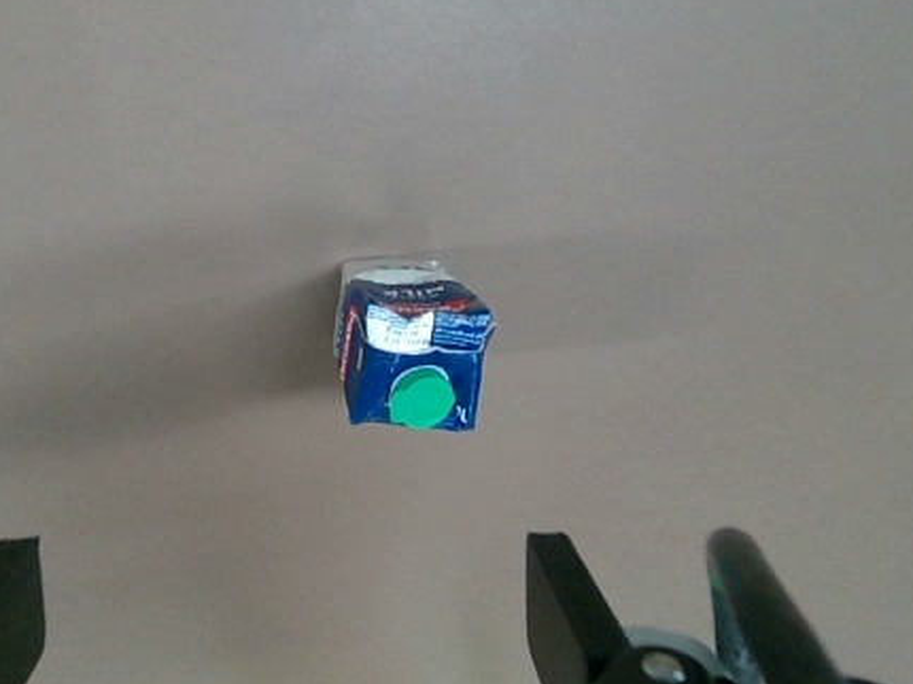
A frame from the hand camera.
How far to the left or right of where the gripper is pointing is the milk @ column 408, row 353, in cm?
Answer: Right 4.8 centimetres.
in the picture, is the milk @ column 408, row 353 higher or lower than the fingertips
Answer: Higher.
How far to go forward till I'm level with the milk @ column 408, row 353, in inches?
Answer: Approx. 9.8 inches.
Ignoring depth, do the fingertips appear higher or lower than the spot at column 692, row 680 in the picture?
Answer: Higher.
